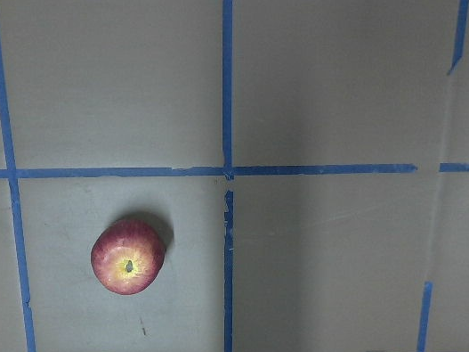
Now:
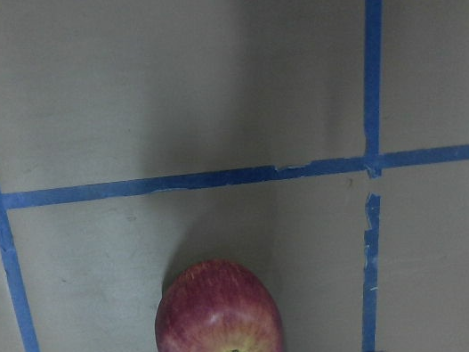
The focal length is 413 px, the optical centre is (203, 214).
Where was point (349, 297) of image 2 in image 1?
[216, 253]
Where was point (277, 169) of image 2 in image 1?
[172, 169]
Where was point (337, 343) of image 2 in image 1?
[209, 283]
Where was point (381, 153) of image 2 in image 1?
[233, 166]
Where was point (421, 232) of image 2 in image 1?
[259, 216]
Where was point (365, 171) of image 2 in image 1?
[224, 176]
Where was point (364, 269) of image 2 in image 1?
[224, 236]
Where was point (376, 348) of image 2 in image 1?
[233, 287]
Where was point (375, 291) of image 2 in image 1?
[231, 251]
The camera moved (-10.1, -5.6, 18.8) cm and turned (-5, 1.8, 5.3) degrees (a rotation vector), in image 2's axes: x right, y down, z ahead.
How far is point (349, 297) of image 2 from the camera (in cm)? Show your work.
Same point in image 1: (216, 253)
Lens distortion: small
Without the rotation = (216, 253) rotated by (5, -1.8, -5.3) degrees = (205, 216)
Shift in x = 205 - 349 = -144 px
Pixels from centre = 205 - 203 = 2 px
Depth = (focal length * move right - pixels from centre * move ahead) / shift = (413 * (-10.1) - 2 * 18.8) / (-144) = (-4171.3 - 37.6) / (-144) = -4208.9 / (-144) = 29.2 cm
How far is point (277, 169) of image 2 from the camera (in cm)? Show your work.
Same point in image 1: (172, 169)
Lens distortion: small
Without the rotation = (172, 169) rotated by (5, -1.8, -5.3) degrees = (153, 136)
Shift in x = 153 - 277 = -124 px
Pixels from centre = 153 - 203 = -50 px
Depth = (focal length * move right - pixels from centre * move ahead) / shift = (413 * (-10.1) - (-50) * 18.8) / (-124) = (-4171.3 - (-940)) / (-124) = -3231.3 / (-124) = 26.1 cm
